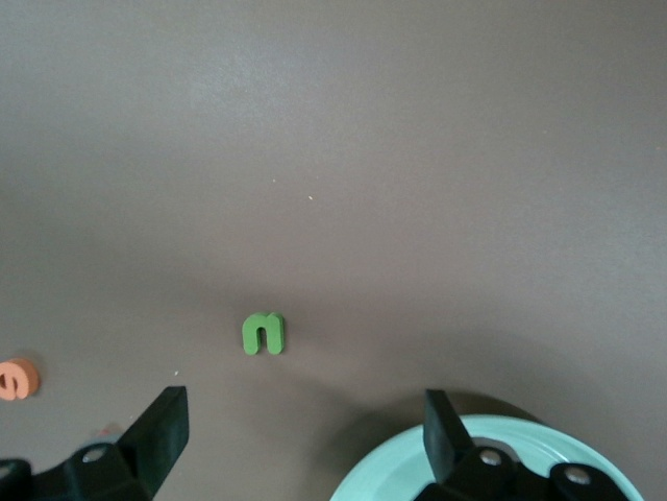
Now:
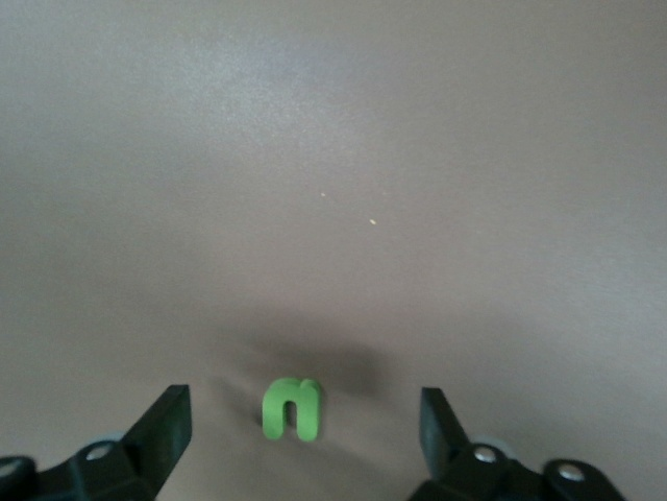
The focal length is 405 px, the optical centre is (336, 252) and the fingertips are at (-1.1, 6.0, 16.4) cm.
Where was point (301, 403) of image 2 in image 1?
[269, 328]
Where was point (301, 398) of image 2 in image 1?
[269, 325]
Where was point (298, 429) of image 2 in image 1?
[268, 346]
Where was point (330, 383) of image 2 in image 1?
[291, 314]
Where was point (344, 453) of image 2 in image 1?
[302, 362]
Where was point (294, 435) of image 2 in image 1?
[265, 350]
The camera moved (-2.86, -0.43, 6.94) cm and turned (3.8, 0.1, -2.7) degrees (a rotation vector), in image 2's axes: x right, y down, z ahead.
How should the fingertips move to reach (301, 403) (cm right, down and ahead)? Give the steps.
Same point in image 1: (269, 328)
Lens distortion: small
With the camera's turn undone = (269, 328) rotated by (-3.8, -0.1, 2.7) degrees = (263, 353)
Parallax in y = 353 - 403 = -50 px
Pixels from centre = 353 - 252 = 101 px
Depth = (focal length * move down - pixels from centre * move ahead) / parallax = (405 * (-0.43) - 101 * 6.94) / (-50) = (-174.15 - 700.94) / (-50) = -875.09 / (-50) = 17.5 cm
Right of the camera = (x - centre x) * depth / focal length = (301 - 336) * 17.5 / 405 = -1.5 cm
Down from the camera = (y - centre y) * depth / focal length = (403 - 252) * 17.5 / 405 = 6.5 cm
From the fingertips = (right, down, depth) - fingertips = (-1.5, 6.5, 17.5) - (-1.1, 6.0, 16.4) = (-0.4, 0.5, 1.1) cm
Between the fingers? maybe
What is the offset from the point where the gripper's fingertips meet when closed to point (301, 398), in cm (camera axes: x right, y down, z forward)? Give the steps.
Same point in image 1: (269, 325)
Lens distortion: small
With the camera's turn undone = (269, 325) rotated by (-3.8, -0.1, 2.7) degrees = (263, 350)
Parallax in y = 350 - 398 = -48 px
Pixels from centre = 350 - 252 = 98 px
Depth = (focal length * move down - pixels from centre * move ahead) / parallax = (405 * (-0.43) - 98 * 6.94) / (-48) = (-174.15 - 680.12) / (-48) = -854.27 / (-48) = 17.8 cm
Right of the camera = (x - centre x) * depth / focal length = (301 - 336) * 17.8 / 405 = -1.5 cm
Down from the camera = (y - centre y) * depth / focal length = (398 - 252) * 17.8 / 405 = 6.4 cm
From the fingertips = (right, down, depth) - fingertips = (-1.5, 6.4, 17.8) - (-1.1, 6.0, 16.4) = (-0.4, 0.4, 1.4) cm
Between the fingers? maybe
